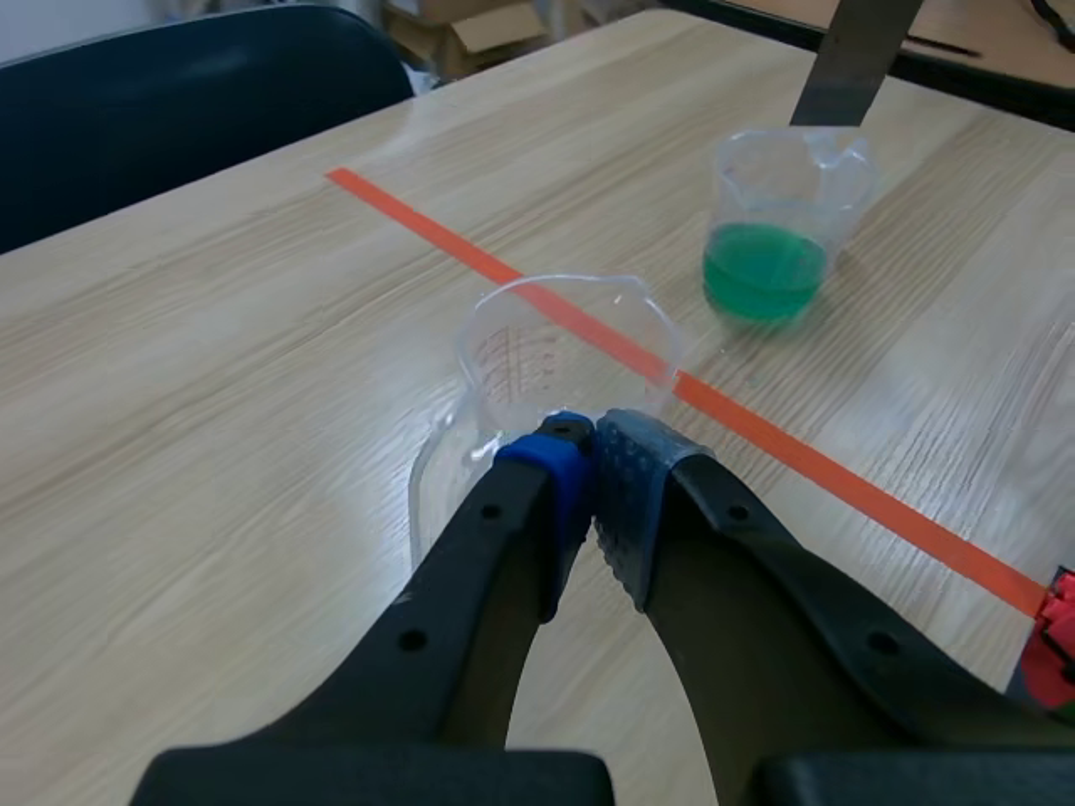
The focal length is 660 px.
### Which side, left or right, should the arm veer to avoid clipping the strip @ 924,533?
Left

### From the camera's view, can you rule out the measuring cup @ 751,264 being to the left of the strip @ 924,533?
No

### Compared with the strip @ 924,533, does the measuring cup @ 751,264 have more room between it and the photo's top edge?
No

